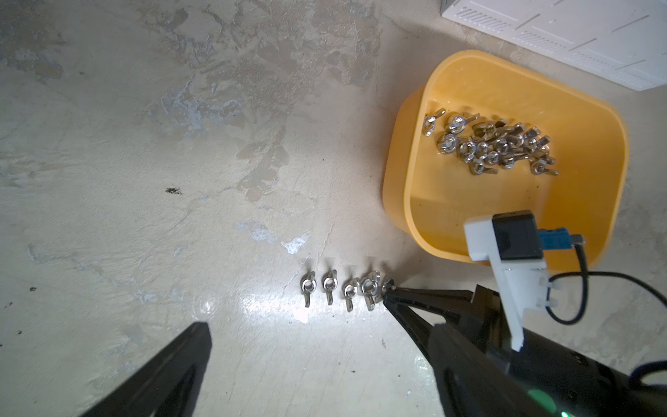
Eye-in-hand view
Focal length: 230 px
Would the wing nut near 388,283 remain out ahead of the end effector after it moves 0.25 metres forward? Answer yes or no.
no
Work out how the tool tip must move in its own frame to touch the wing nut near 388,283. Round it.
right 7 centimetres, down 11 centimetres, forward 13 centimetres
